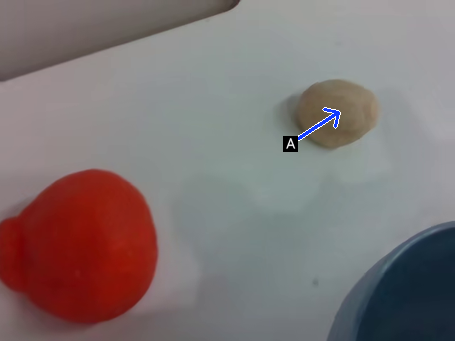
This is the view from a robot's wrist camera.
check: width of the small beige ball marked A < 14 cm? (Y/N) Y
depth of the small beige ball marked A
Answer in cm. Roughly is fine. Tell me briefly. It's 34 cm away.
